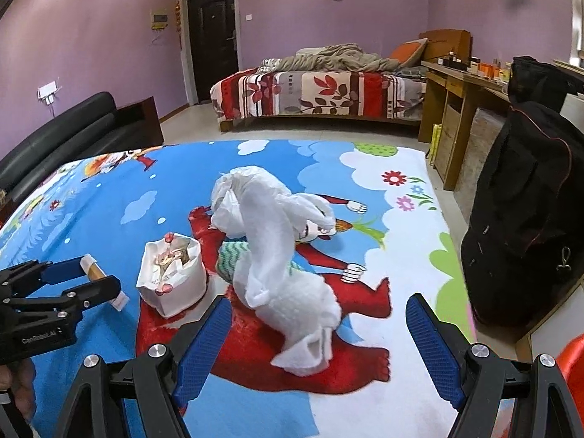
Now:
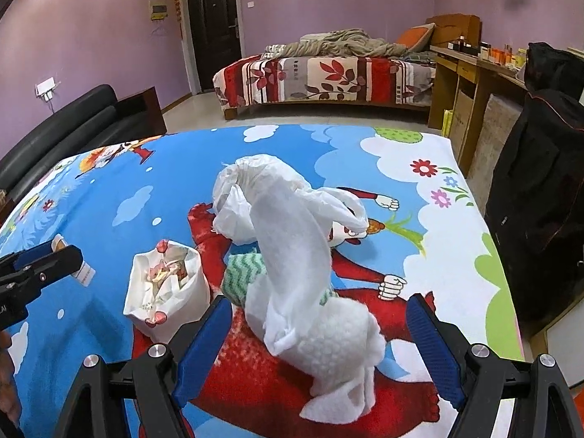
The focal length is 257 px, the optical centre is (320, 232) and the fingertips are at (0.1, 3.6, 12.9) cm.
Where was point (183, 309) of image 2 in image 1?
[185, 283]
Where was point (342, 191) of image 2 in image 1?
[315, 196]
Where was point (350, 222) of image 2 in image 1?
[319, 220]
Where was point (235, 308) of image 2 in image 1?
[226, 285]
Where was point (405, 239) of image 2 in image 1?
[369, 236]
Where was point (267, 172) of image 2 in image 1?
[254, 180]
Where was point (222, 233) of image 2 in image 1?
[218, 227]
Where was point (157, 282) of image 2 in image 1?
[164, 265]
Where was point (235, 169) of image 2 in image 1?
[229, 177]
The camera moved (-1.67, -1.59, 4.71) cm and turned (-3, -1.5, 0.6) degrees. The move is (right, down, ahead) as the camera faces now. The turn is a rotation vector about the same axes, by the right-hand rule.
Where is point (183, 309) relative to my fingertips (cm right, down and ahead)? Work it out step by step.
Match in image 1: (185, 283)
Lens distortion: too large to triangulate
Depth ≈ 13.8 cm
Right of the camera ≈ -8.5 cm
Down from the camera ≈ 4.8 cm
Offset = (right, down, depth) - fingertips = (-8.5, 4.8, 13.8) - (0.1, 3.6, 12.9) = (-8.6, 1.2, 0.9) cm
Between the fingers? no
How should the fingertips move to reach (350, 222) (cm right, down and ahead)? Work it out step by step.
Match in image 1: (319, 220)
Lens distortion: small
Without the rotation = (319, 220) rotated by (3, 1.5, -0.6) degrees = (326, 206)
Parallax in x = 326 - 350 = -24 px
Pixels from centre = 326 - 320 = 6 px
Depth = (focal length * move right - pixels from centre * move ahead) / parallax = (257 * (-1.67) - 6 * 4.71) / (-24) = (-429.19 - 28.26) / (-24) = -457.45 / (-24) = 19.1 cm
Right of the camera = (x - centre x) * depth / focal length = (350 - 320) * 19.1 / 257 = 2.2 cm
Down from the camera = (y - centre y) * depth / focal length = (222 - 232) * 19.1 / 257 = -0.7 cm
Offset = (right, down, depth) - fingertips = (2.2, -0.7, 19.1) - (0.1, 3.6, 12.9) = (2.1, -4.3, 6.2) cm
Between the fingers? no
